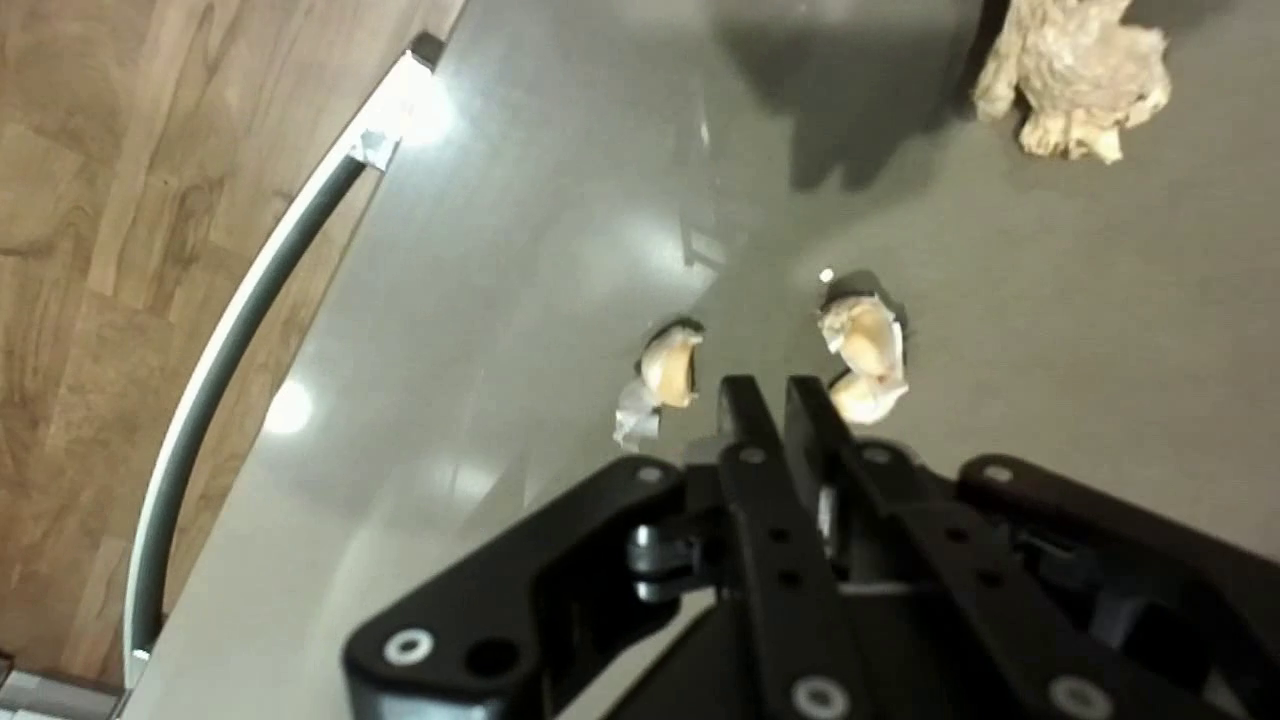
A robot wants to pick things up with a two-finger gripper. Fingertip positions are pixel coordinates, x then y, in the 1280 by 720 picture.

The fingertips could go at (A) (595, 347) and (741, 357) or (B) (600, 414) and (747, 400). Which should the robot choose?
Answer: A

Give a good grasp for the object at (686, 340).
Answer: [[612, 361], [724, 362]]

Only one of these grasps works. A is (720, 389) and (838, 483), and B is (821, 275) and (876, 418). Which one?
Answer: B

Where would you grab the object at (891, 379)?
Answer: [[812, 366], [932, 323]]

